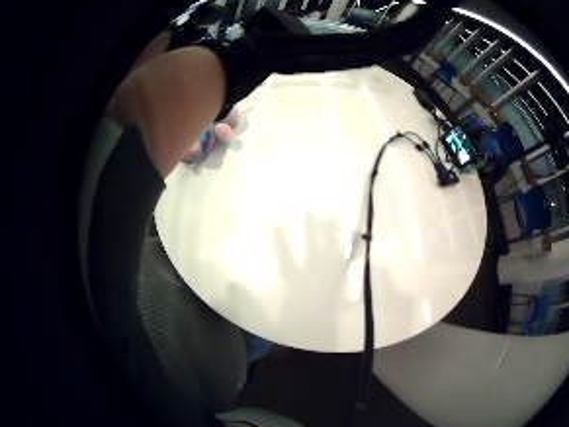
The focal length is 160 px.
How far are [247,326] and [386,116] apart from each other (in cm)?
52.9

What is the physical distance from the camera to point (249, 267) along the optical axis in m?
0.22

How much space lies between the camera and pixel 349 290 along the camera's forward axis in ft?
0.64

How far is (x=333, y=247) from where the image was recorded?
0.22 m

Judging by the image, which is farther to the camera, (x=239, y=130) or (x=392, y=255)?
(x=239, y=130)

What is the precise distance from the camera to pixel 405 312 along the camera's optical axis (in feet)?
0.56

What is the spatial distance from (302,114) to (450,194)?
0.40m

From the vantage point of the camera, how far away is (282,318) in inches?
7.49

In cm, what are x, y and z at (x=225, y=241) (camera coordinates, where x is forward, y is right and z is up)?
(23.0, -8.9, -4.1)

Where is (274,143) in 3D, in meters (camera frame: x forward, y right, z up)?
(0.276, -0.023, 0.124)

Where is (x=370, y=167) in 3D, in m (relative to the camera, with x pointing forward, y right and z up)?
(0.258, 0.155, 0.087)

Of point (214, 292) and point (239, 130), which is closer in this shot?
point (214, 292)

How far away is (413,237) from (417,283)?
8.2cm

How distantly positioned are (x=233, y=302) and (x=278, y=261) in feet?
0.30

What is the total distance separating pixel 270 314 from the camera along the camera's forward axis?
7.63 inches

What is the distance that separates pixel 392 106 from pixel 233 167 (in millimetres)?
456

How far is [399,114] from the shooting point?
0.31m

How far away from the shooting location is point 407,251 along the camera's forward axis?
0.670ft

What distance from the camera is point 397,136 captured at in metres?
0.28

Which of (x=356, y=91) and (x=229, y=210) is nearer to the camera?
(x=229, y=210)

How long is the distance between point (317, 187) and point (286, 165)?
0.06 meters
